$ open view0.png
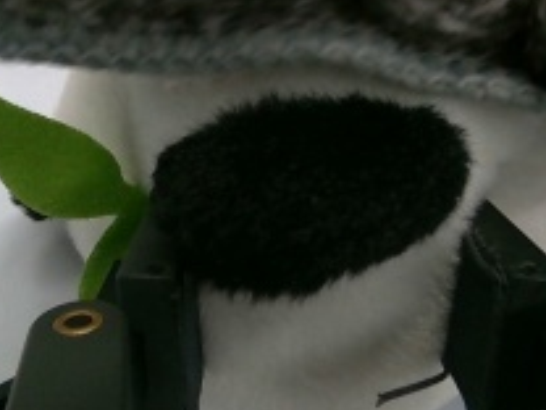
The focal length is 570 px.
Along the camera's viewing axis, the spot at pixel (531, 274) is 3 inches out.
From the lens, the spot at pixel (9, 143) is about 4 inches away.
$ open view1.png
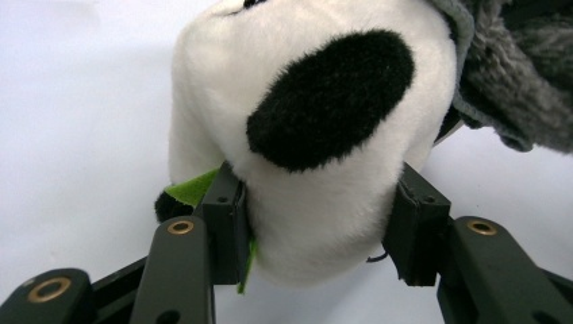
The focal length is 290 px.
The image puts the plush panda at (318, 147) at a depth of 3 inches.
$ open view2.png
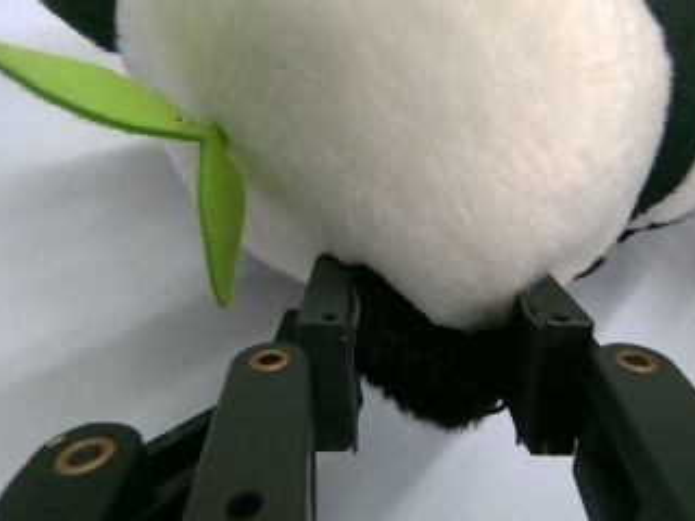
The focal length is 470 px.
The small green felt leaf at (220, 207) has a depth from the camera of 4 inches.
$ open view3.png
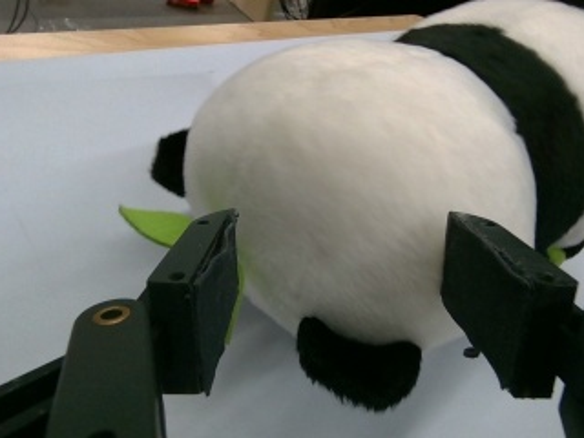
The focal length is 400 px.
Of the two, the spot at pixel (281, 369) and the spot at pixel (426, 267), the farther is the spot at pixel (281, 369).
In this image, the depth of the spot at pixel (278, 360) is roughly 7 inches.
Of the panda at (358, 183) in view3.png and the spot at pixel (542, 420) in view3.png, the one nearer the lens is the panda at (358, 183) in view3.png.
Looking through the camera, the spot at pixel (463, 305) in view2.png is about 3 inches away.
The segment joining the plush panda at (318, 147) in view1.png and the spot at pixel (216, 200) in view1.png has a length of 1 inch.
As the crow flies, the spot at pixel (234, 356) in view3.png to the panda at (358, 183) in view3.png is 4 inches.
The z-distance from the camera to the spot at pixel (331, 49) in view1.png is 3 inches.
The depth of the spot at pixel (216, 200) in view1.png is 3 inches.
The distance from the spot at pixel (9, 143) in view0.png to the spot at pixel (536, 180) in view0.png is 3 inches.
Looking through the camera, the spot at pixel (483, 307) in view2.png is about 3 inches away.
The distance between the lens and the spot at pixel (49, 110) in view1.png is 7 inches.
